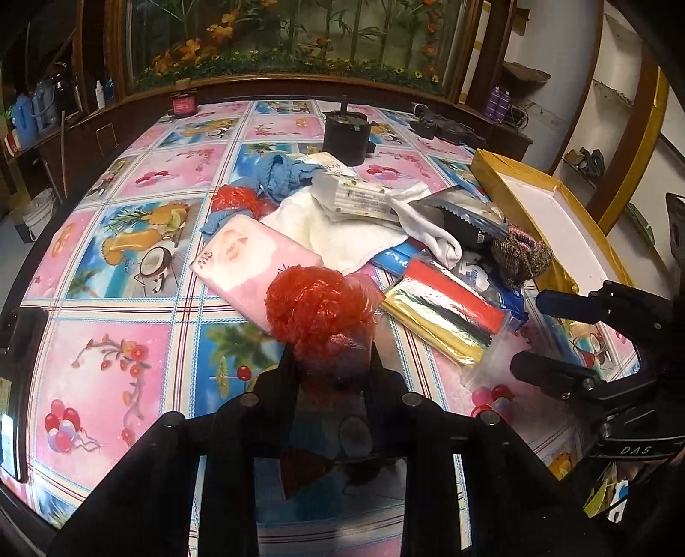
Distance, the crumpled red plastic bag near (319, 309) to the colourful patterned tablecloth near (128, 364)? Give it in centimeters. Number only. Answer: 13
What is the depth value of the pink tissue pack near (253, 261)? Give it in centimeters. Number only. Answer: 15
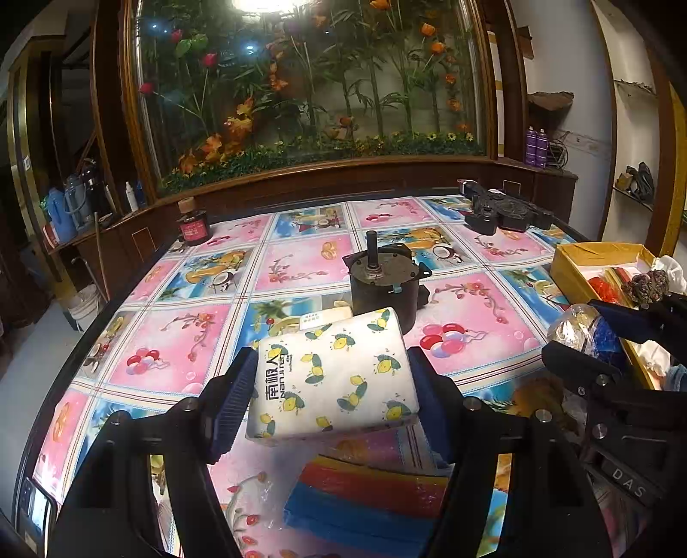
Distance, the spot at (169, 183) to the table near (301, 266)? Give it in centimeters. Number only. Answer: 121
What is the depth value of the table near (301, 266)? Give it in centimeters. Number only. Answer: 34
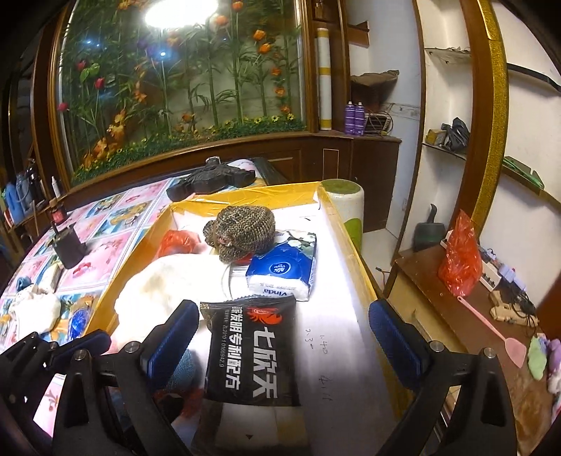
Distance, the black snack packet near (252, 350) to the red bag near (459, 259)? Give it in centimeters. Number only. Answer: 84
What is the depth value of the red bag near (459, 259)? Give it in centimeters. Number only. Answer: 61
